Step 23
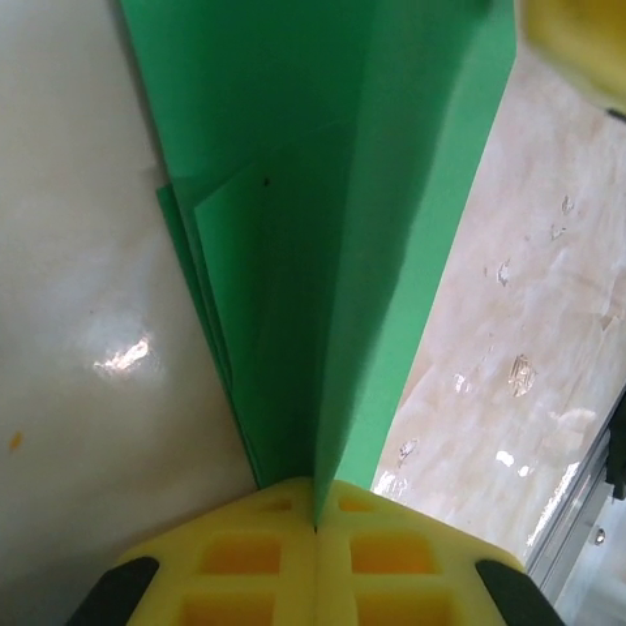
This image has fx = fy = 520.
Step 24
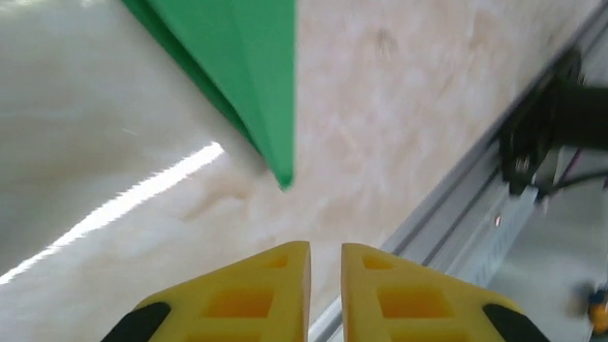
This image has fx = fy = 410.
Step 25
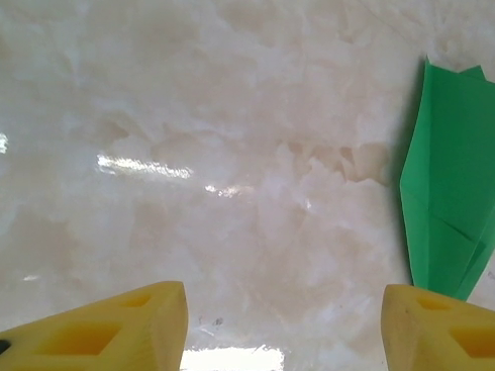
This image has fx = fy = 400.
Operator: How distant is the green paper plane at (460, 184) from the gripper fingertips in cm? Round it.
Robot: Distance is 20cm.
